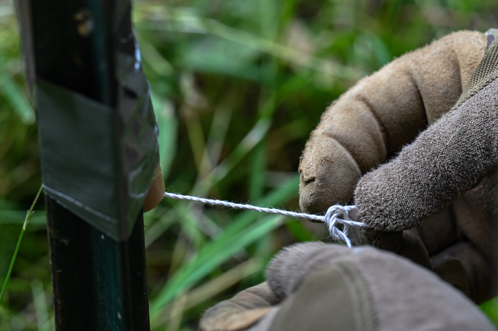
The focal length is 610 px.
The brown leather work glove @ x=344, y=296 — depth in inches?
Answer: 7.1 in
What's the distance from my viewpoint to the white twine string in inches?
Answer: 9.1 in
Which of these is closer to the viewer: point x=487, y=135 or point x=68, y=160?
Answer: point x=68, y=160
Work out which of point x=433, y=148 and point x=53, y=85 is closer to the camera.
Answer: point x=53, y=85
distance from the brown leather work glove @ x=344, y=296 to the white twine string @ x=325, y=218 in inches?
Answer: 2.1 in
